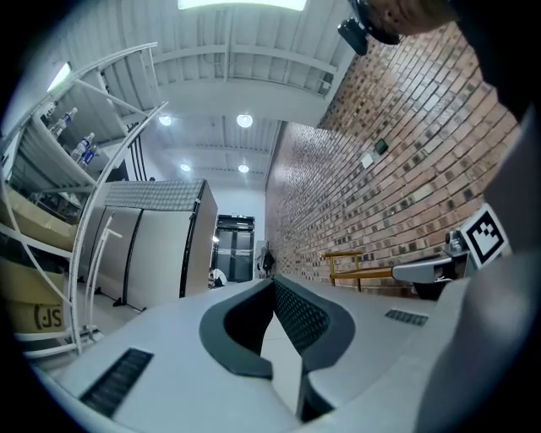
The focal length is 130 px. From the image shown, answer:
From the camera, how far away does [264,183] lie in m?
7.296

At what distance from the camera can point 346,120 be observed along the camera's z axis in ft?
3.263

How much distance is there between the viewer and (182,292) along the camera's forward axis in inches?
41.54

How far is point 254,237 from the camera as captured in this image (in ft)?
20.169

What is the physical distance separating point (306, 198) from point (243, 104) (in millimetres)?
1576

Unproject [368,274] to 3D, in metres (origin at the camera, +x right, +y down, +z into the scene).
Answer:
(0.396, 0.250, 0.427)

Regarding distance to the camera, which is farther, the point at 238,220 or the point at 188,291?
the point at 238,220

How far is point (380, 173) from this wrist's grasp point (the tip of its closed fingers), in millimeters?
991

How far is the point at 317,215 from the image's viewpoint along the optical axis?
5.041 ft

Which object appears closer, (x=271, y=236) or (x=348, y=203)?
(x=348, y=203)

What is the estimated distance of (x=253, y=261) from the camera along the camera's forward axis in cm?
581.7

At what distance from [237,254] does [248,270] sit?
886mm

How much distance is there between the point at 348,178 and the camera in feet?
3.348

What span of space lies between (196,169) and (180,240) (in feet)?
23.542

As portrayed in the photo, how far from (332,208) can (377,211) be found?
531 millimetres

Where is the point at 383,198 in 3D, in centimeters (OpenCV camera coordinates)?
(73.0, -10.4, 68.1)

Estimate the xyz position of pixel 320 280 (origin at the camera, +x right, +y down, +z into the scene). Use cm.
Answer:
(55.1, 75.1, 130.2)

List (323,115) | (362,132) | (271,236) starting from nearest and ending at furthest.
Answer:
(362,132) → (323,115) → (271,236)

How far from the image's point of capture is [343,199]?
1.086 metres

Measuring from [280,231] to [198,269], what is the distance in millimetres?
2179

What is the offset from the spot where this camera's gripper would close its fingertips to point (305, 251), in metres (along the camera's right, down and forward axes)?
(0.473, 0.486, 1.654)

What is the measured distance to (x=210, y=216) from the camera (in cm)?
196.8

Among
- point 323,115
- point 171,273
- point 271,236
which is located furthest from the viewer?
point 271,236

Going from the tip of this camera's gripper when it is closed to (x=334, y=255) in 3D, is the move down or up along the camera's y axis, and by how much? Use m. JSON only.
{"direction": "down", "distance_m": 0.187}

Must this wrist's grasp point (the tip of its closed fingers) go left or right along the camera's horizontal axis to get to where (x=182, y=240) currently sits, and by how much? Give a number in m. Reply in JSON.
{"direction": "left", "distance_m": 1.019}

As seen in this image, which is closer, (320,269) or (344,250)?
(344,250)

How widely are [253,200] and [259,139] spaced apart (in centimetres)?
310.8
